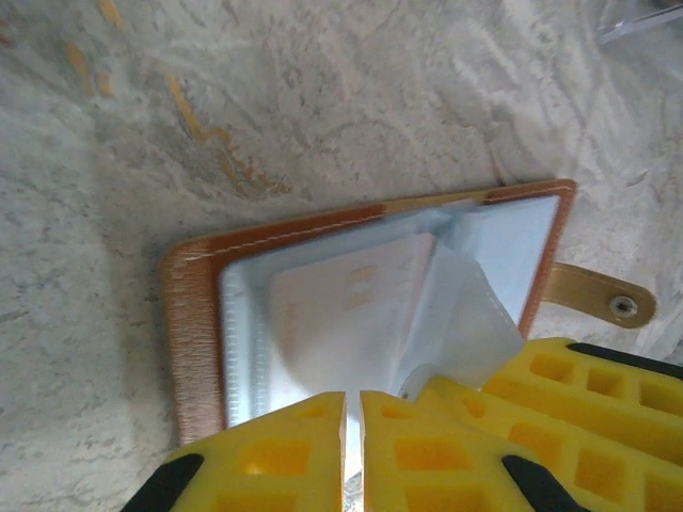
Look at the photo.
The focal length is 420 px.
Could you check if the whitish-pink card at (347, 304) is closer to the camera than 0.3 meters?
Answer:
Yes
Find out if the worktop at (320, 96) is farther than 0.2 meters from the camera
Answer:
No
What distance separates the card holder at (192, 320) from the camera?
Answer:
0.090 meters
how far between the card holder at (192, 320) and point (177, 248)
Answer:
0.017 meters
